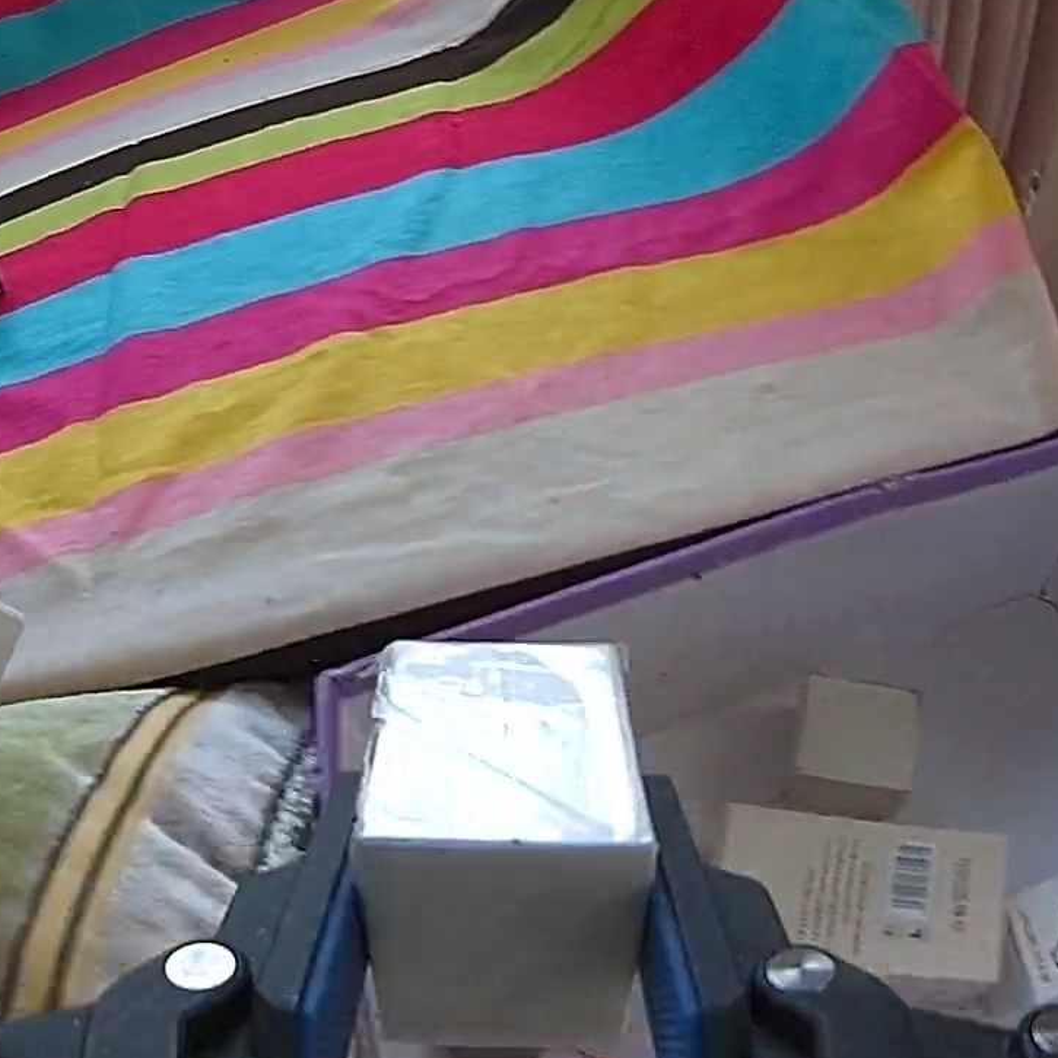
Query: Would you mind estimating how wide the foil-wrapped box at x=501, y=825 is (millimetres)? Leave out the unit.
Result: 33
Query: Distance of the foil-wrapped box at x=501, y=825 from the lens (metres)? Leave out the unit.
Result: 0.095
